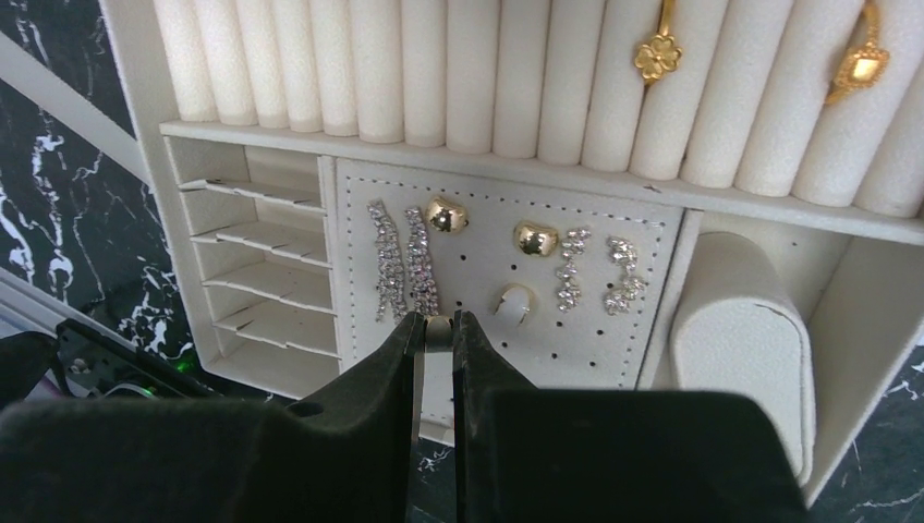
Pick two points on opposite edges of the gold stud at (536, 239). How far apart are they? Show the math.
Physical span ≈ 1.2 cm
Edge pixels: (515, 234), (557, 245)
Span in pixels = sqrt((557 - 515)^2 + (245 - 234)^2) = 43 px
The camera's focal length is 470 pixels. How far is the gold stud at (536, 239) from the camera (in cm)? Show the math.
Depth = focal length * physical span / span in pixels = 470 * 1.2 / 43 = 13.1 cm
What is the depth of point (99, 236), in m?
0.319
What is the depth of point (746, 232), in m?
0.149
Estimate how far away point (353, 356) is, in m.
0.176
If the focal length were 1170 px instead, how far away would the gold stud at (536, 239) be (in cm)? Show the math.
Depth = focal length * physical span / span in pixels = 1170 * 1.2 / 43 = 32.7 cm
